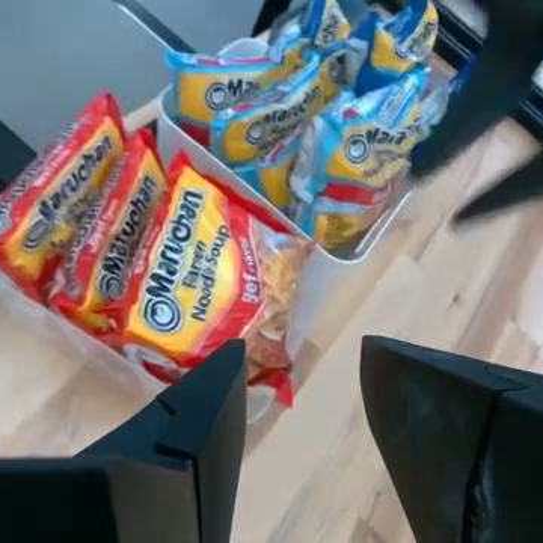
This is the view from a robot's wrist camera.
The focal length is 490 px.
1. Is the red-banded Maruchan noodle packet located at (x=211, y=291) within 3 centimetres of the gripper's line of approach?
No.
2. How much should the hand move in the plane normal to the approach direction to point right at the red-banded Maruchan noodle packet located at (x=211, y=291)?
Left: 3.7 centimetres, then down: 4.6 centimetres.
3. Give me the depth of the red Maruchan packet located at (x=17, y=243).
26.0 centimetres.
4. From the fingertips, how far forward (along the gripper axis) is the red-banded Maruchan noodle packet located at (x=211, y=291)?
15.9 centimetres.
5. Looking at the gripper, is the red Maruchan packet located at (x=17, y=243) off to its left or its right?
Left.
